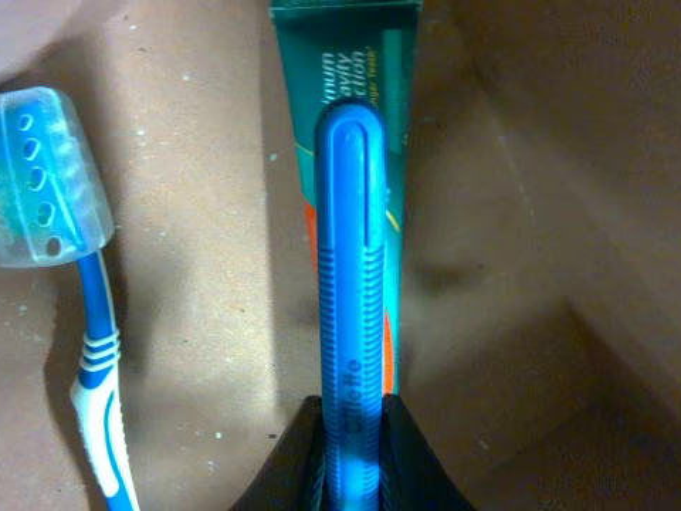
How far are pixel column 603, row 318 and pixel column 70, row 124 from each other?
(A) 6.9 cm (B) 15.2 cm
(B) 15.2 cm
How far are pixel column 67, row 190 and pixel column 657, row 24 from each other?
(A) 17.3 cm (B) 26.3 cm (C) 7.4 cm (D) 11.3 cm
(D) 11.3 cm
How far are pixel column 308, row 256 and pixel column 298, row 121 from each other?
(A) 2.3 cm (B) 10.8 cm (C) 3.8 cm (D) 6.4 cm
(C) 3.8 cm
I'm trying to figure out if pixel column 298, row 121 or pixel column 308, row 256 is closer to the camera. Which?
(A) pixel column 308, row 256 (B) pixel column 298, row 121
(B) pixel column 298, row 121
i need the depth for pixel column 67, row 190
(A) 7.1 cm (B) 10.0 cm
(B) 10.0 cm
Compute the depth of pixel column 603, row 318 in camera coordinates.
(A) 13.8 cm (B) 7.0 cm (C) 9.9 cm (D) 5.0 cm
(A) 13.8 cm
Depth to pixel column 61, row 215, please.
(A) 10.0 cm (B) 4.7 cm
(A) 10.0 cm
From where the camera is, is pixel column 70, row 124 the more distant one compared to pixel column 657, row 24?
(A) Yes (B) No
(A) Yes
